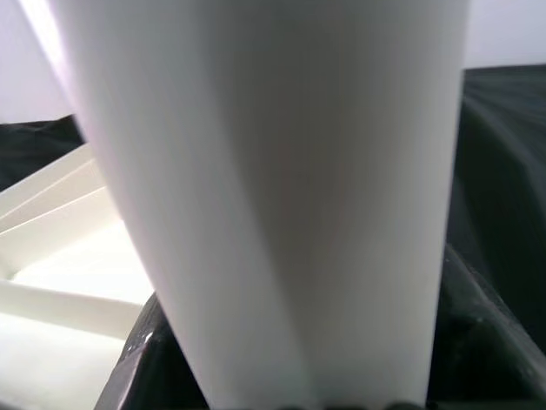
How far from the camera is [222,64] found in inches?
1.74

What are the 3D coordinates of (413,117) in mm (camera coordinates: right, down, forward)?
(20, -12, 48)

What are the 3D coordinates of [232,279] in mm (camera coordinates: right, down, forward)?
(-7, 12, 58)

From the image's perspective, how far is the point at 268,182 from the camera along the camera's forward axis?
4.9cm

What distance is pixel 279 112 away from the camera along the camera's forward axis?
0.04 m

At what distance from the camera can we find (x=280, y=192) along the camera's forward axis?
4.9cm

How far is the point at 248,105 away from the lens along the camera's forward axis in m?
0.04

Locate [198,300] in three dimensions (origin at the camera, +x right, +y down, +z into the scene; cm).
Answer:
(-1.3, 1.7, 6.3)

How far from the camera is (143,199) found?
5.8 centimetres

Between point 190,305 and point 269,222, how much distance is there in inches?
0.98

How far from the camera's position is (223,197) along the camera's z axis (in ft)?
0.17

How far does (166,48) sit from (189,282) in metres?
0.04

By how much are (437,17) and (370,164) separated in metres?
0.02

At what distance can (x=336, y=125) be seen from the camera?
45 millimetres

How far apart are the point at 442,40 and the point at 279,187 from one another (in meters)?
0.03

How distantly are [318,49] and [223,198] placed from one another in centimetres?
2.4

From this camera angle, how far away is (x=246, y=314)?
61 mm
